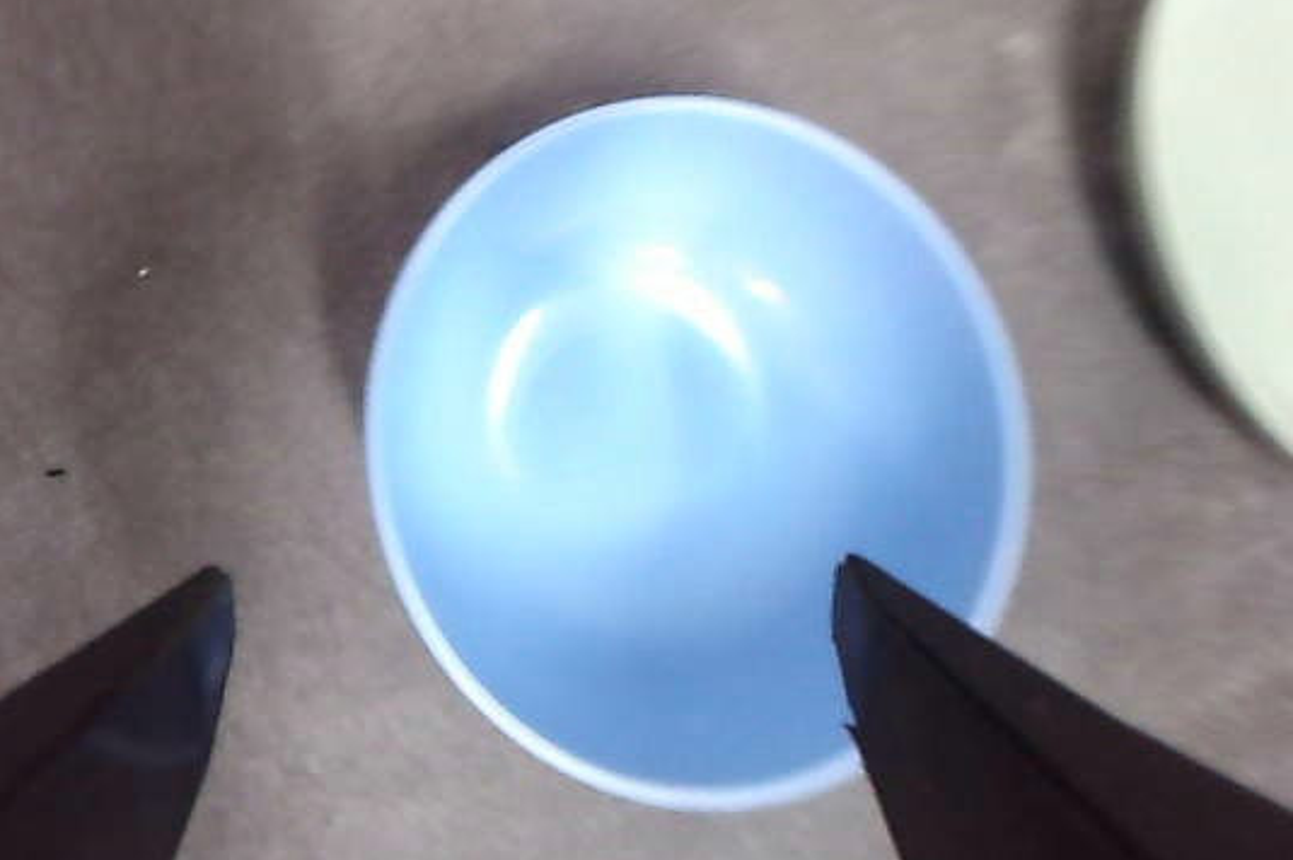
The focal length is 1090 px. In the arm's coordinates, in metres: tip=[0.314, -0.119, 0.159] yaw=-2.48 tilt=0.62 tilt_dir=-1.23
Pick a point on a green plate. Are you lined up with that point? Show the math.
Green plate: at (1214, 44)
Going straight down, the gripper lands at: (443, 589)
Offset right in the image ≈ 0.226 m
Offset up in the image ≈ 0.152 m
Image right, in the arm's axes = (cos(yaw), sin(yaw)) = (cos(-2.48), sin(-2.48)) = (-0.789, -0.614)
Image up, in the arm's axes = (-sin(yaw), cos(yaw)) = (0.614, -0.789)
Move = offset right · image right + offset up · image up = 0.226 · (-0.789, -0.614) + 0.152 · (0.614, -0.789) = (-0.085, -0.259) m
New position = tip + move = (0.314, -0.119) + (-0.085, -0.259) = (0.229, -0.378) m
Length of the move = √((-0.085)² + (-0.259)²) = 0.273 m
Lined up (within 0.02 m)? 0.273 ≥ 0.02, so no
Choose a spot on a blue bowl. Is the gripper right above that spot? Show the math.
Blue bowl: at (694, 363)
Going straight down, the gripper lands at: (443, 589)
Offset right in the image ≈ 0.065 m
Offset up in the image ≈ 0.052 m
Image right, in the arm's axes = (cos(yaw), sin(yaw)) = (cos(-2.48), sin(-2.48)) = (-0.789, -0.614)
Image up, in the arm's axes = (-sin(yaw), cos(yaw)) = (0.614, -0.789)
Move = offset right · image right + offset up · image up = 0.065 · (-0.789, -0.614) + 0.052 · (0.614, -0.789) = (-0.019, -0.081) m
New position = tip + move = (0.314, -0.119) + (-0.019, -0.081) = (0.295, -0.200) m
Length of the move = √((-0.019)² + (-0.081)²) = 0.083 m
Lined up (within 0.02 m)? 0.083 ≥ 0.02, so no
